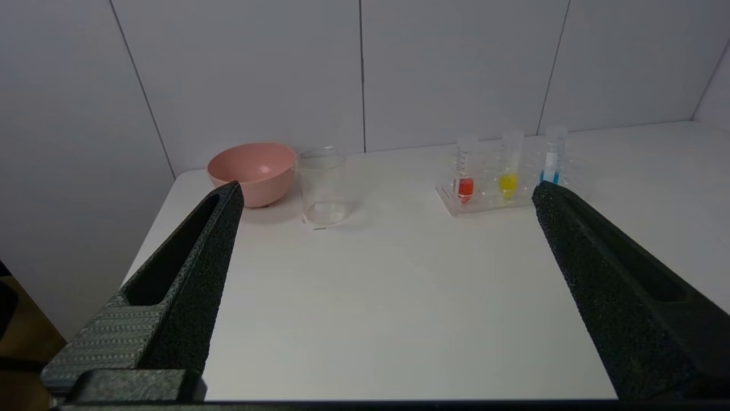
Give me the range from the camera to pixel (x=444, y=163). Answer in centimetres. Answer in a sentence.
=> The camera sees pixel (x=444, y=163) at a depth of 71.6 centimetres.
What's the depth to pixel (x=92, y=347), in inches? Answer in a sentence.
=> From the lens, pixel (x=92, y=347) is about 2.5 inches away.
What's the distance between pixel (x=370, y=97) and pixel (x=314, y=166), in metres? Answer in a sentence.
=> The direct distance between pixel (x=370, y=97) and pixel (x=314, y=166) works out to 0.176 metres.
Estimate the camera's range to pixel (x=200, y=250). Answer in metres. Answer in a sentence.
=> The camera sees pixel (x=200, y=250) at a depth of 0.086 metres.
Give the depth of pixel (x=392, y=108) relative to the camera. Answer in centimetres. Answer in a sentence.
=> The z-distance from the camera to pixel (x=392, y=108) is 74.5 centimetres.
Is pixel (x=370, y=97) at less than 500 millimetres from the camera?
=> no
